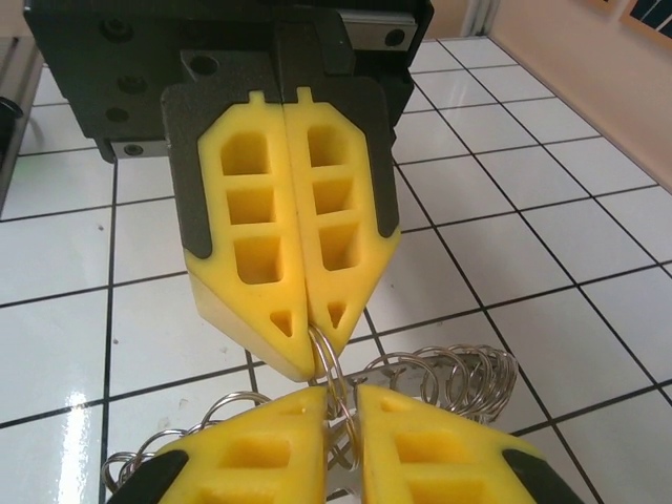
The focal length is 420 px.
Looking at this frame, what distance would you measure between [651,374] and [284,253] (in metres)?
0.363

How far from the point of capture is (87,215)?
0.391m

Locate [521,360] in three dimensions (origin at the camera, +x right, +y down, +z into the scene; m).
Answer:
(0.147, 0.082, 0.326)

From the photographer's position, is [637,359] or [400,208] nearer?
[637,359]

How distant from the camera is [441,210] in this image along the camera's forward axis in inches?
16.97

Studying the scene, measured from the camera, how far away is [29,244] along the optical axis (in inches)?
14.38

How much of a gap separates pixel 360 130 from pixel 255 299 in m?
0.047

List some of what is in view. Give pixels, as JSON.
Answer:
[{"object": "keyring", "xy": [333, 370]}]

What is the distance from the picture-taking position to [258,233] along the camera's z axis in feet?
0.305

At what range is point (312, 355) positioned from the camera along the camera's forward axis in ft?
0.308

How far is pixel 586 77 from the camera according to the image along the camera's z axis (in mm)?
595

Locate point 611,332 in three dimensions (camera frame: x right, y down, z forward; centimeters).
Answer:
(23.5, 6.5, 34.9)

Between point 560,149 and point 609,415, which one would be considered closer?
point 609,415

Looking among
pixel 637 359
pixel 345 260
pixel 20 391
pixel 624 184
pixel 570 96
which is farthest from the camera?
pixel 570 96

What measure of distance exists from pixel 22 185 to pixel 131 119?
0.390 meters

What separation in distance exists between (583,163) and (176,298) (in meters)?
0.487

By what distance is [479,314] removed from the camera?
35.2 cm

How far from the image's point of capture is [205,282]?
3.50 inches
